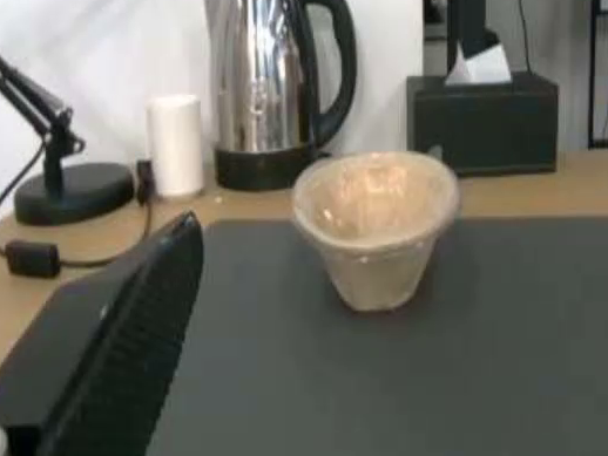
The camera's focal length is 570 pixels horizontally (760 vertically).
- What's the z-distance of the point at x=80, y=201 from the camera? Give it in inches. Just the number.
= 28.8
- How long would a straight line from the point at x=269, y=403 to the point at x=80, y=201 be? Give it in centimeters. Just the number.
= 44.1
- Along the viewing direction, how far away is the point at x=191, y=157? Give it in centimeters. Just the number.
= 75.9
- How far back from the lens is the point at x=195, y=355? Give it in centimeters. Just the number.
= 44.4
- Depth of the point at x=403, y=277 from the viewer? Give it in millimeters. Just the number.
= 445
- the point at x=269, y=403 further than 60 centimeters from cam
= Nope.
